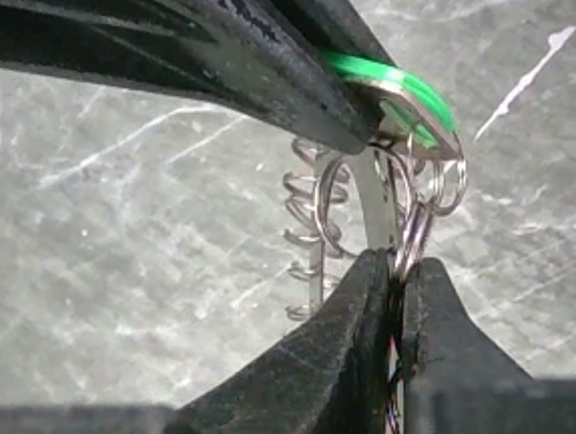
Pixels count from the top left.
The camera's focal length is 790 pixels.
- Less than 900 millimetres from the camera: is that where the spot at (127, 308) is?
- yes
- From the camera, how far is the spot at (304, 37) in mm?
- From the viewpoint of this photo, the spot at (304, 37) is 133 millimetres away.
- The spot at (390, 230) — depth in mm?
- The camera is separated from the spot at (390, 230) by 155 millimetres.
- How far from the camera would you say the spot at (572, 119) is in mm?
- The picture puts the spot at (572, 119) at a depth of 477 millimetres.
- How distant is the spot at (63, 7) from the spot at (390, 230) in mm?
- The real-world distance between the spot at (390, 230) and the spot at (63, 7) is approximately 70 millimetres.
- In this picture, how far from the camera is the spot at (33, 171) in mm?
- In this image, the depth of the spot at (33, 171) is roughly 564 millimetres.
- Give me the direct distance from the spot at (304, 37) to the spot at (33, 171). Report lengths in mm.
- Straight-line distance, the spot at (304, 37) to the spot at (33, 171): 463 millimetres.
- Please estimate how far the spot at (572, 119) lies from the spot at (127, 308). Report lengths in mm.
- The Euclidean distance from the spot at (572, 119) to the spot at (127, 308) measures 306 millimetres.
